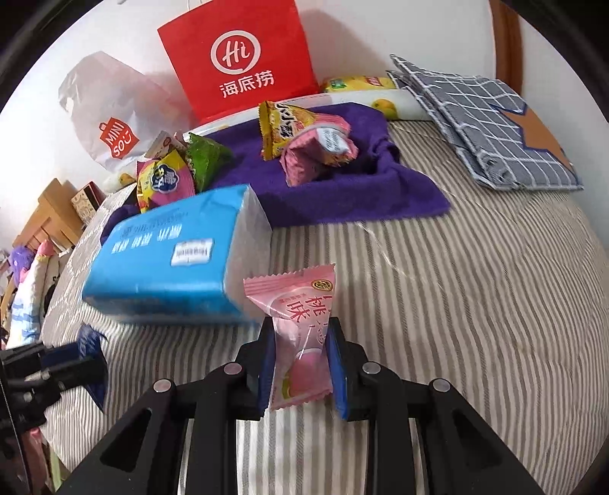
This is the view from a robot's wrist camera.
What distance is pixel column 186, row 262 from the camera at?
Close to 116 millimeters.
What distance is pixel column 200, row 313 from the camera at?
Close to 132 millimeters.
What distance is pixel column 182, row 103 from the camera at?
Close to 348 millimeters.
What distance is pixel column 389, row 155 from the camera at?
Close to 173 millimeters.
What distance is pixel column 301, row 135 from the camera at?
Close to 176 millimeters.
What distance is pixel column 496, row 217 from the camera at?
Close to 157 millimeters.
